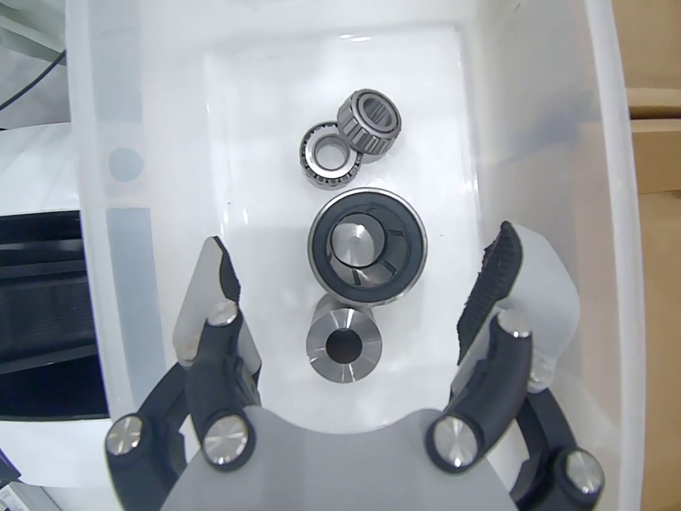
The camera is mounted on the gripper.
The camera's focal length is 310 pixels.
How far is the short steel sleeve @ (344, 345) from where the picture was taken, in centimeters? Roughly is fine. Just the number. 15
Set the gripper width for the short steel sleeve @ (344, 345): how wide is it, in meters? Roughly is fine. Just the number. 0.04
